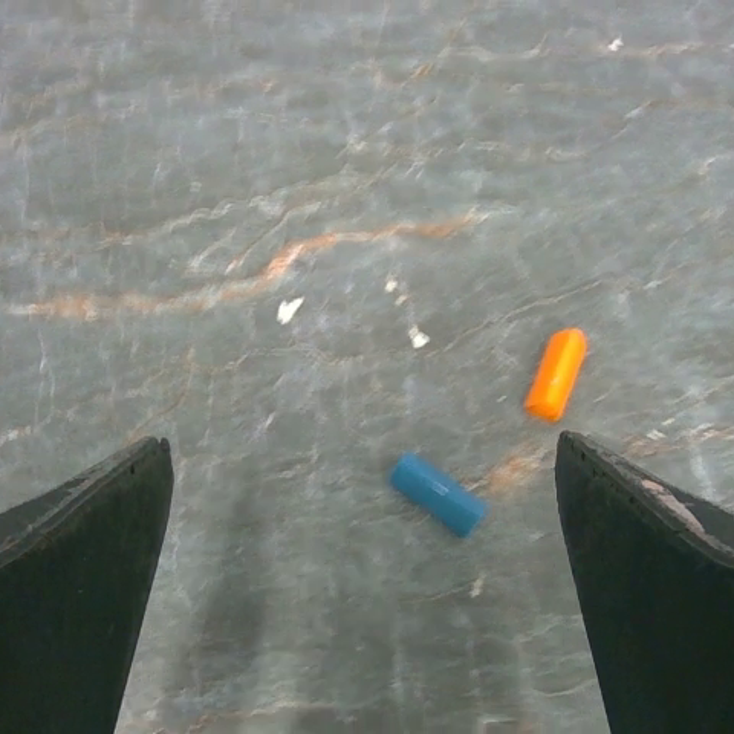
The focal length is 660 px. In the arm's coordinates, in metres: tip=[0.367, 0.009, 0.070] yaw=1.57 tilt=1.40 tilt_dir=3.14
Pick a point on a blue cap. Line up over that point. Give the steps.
Blue cap: at (421, 482)
Going straight down, the gripper lands at: (362, 528)
Gap right in the picture ≈ 0.018 m
Gap up in the picture ≈ 0.011 m
Picture right, in the arm's axes = (cos(yaw), sin(yaw)) = (cos(1.57), sin(1.57)) = (0.001, 1.000)
Picture up, in the arm's axes = (-sin(yaw), cos(yaw)) = (-1.000, 0.001)
Move = gap right * picture right + gap up * picture up = 0.018 * (0.001, 1.000) + 0.011 * (-1.000, 0.001) = (-0.011, 0.018) m
Goal = tip + move = (0.367, 0.009) + (-0.011, 0.018) = (0.356, 0.027) m
Length of the move = sqrt((-0.011)^2 + 0.018^2) = 0.021 m
Lined up to begin with (within 0.02 m)? 0.021 >= 0.02, so no
